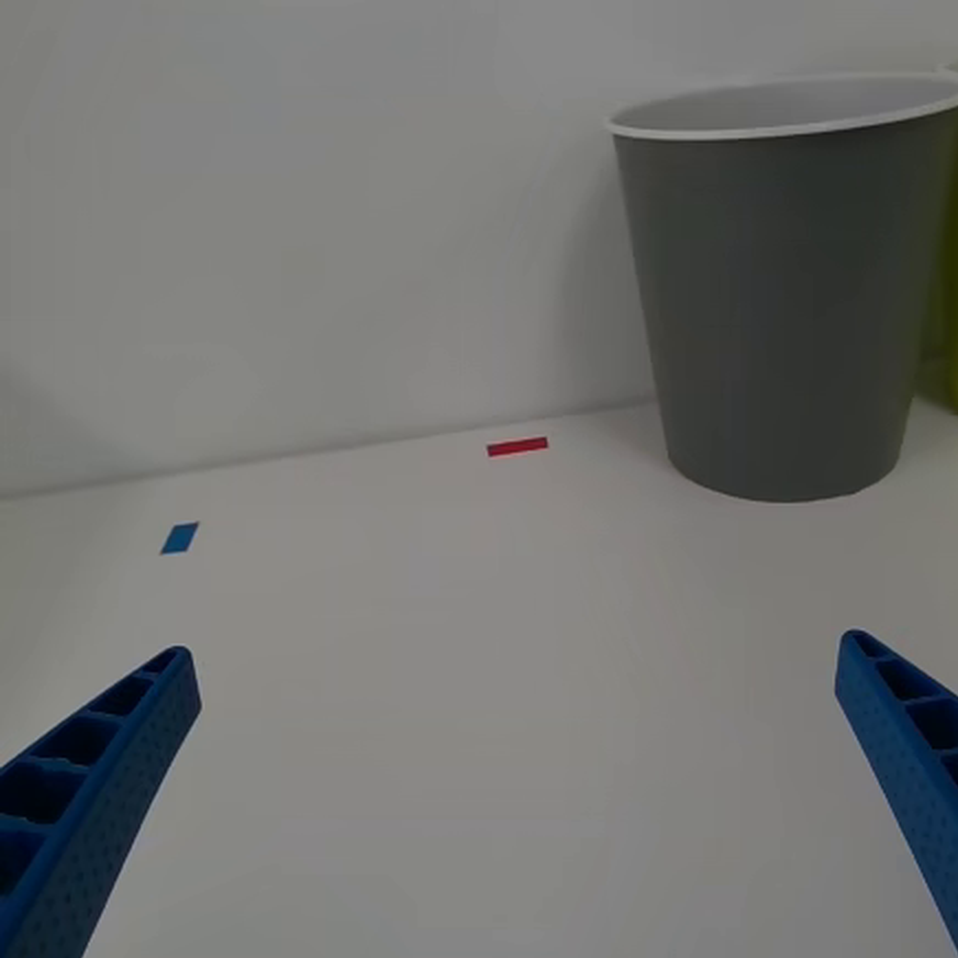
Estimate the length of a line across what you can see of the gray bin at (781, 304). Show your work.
True size ≈ 28.2 cm
Edge pixels: (791, 82), (827, 500)
Size in pixels = √((827 − 791)² + (500 − 82)²) = 420 px
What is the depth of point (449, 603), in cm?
48.7
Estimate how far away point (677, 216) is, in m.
0.469
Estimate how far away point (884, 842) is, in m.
0.319
